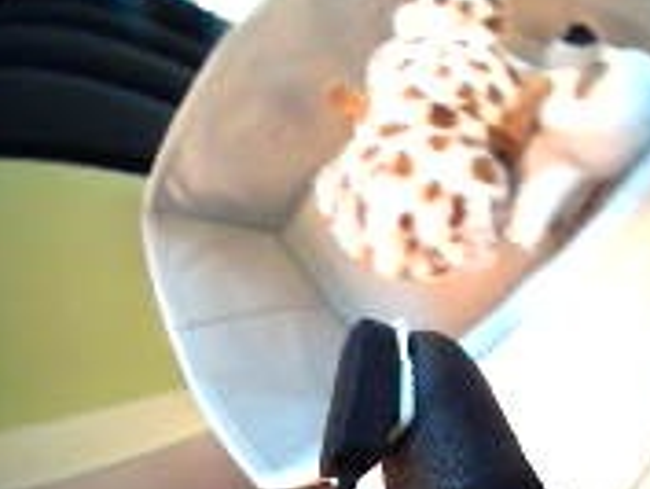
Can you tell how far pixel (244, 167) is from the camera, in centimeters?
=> 24.7 cm.
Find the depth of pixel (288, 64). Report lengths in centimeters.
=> 20.0 cm.
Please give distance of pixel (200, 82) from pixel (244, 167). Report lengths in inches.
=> 3.2 in.
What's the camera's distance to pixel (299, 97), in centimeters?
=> 22.3 cm.
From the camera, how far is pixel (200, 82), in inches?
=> 7.3 in.
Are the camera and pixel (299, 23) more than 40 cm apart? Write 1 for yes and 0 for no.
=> 0
